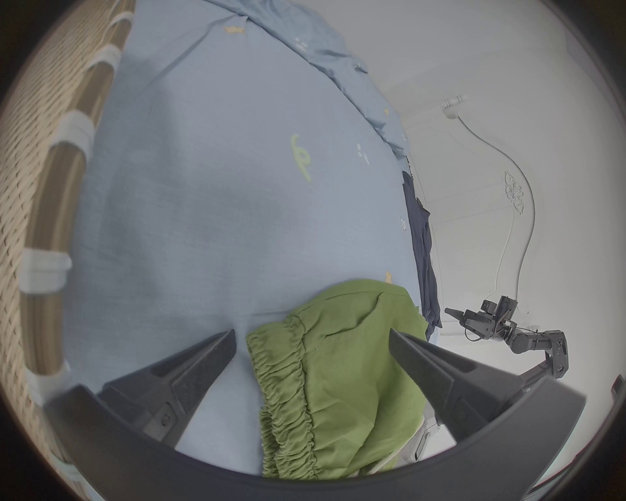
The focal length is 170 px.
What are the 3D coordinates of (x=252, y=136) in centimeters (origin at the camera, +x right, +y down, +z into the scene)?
(-4.7, -8.9, 11.2)

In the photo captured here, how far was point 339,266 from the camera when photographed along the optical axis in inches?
6.40

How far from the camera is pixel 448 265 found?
0.748 meters

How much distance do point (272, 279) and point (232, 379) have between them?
0.210 ft

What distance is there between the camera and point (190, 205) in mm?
75

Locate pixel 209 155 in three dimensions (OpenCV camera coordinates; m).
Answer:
(-0.064, -0.059, 0.086)

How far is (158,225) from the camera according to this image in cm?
6.2

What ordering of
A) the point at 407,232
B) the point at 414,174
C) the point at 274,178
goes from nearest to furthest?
the point at 274,178
the point at 407,232
the point at 414,174

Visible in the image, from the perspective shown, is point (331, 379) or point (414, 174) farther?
point (414, 174)

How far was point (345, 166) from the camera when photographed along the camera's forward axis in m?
0.221

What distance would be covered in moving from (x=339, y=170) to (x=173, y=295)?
0.212m

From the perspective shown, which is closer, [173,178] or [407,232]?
[173,178]

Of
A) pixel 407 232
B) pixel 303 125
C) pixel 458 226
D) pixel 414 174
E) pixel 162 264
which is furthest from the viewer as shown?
pixel 414 174

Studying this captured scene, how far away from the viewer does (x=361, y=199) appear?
0.772ft

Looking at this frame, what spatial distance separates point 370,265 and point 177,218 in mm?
208

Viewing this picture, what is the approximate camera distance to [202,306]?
0.072 metres

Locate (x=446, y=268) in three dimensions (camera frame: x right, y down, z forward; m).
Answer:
(0.711, 0.094, 0.754)

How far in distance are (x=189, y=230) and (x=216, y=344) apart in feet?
0.187

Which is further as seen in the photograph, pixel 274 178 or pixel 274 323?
pixel 274 178

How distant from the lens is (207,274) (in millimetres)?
77

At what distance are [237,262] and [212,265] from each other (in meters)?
0.014

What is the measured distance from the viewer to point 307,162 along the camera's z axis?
156 millimetres
